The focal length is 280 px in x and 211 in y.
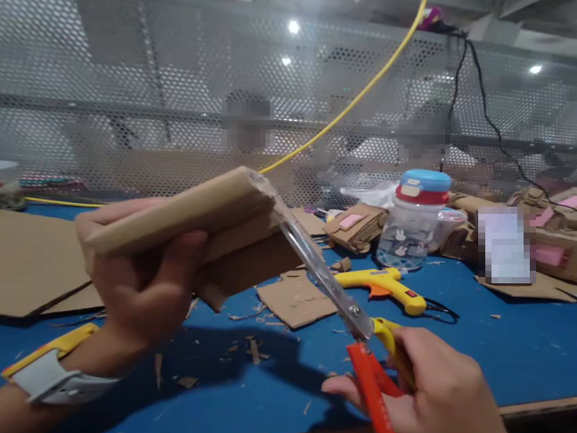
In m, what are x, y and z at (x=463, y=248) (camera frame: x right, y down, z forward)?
(0.318, 0.077, 0.467)

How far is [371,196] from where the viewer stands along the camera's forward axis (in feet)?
2.135

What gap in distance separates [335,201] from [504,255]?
1.484ft

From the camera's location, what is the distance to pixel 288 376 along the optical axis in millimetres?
247

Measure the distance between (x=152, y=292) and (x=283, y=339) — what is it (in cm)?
17.8

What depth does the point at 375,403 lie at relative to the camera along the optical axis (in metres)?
0.148

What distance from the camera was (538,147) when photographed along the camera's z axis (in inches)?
26.36

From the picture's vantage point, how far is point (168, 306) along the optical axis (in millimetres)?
184

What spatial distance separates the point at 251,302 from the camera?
0.355 meters

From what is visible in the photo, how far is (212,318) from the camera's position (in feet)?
1.085

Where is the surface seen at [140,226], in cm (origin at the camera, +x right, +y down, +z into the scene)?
(-7.4, 0.8, 15.7)

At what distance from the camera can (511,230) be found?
0.394 meters

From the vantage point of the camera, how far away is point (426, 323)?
317 millimetres

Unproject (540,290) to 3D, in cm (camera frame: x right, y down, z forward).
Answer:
(39.0, 15.1, 37.4)

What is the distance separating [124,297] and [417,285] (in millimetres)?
381
